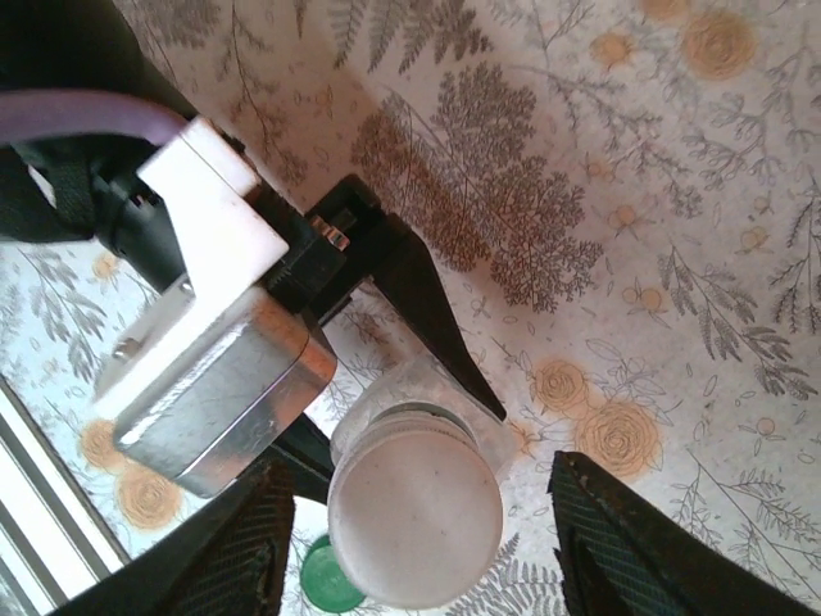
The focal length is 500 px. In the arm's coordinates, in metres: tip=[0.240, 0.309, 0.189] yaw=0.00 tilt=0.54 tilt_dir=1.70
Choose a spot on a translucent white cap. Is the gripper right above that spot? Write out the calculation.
Translucent white cap: pixel (413, 513)
Going straight down, the gripper lands at: (425, 469)
Gap right in the image ≈ -0.003 m
Gap up in the image ≈ -0.009 m
Image right, in the arm's axes = (cos(yaw), sin(yaw)) = (cos(0.00), sin(0.00)) = (1.000, 0.000)
Image up, in the arm's axes = (-sin(yaw), cos(yaw)) = (0.000, 1.000)
Move = gap right · image right + gap up · image up = -0.003 · (1.000, 0.000) + (-0.009) · (0.000, 1.000) = (-0.003, -0.009) m
New position = tip + move = (0.240, 0.309) + (-0.003, -0.009) = (0.237, 0.300) m
Length of the move = √((-0.003)² + (-0.009)²) = 0.009 m
Lined up (within 0.02 m)? 0.009 < 0.02, so yes
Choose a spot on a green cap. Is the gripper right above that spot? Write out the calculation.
Green cap: pixel (327, 580)
Going straight down, the gripper lands at: (425, 469)
Gap right in the image ≈ -0.067 m
Gap up in the image ≈ -0.101 m
Image right, in the arm's axes = (cos(yaw), sin(yaw)) = (cos(0.00), sin(0.00)) = (1.000, 0.000)
Image up, in the arm's axes = (-sin(yaw), cos(yaw)) = (0.000, 1.000)
Move = gap right · image right + gap up · image up = -0.067 · (1.000, 0.000) + (-0.101) · (0.000, 1.000) = (-0.067, -0.101) m
New position = tip + move = (0.240, 0.309) + (-0.067, -0.101) = (0.173, 0.208) m
Length of the move = √((-0.067)² + (-0.101)²) = 0.121 m
Lined up (within 0.02 m)? 0.121 ≥ 0.02, so no
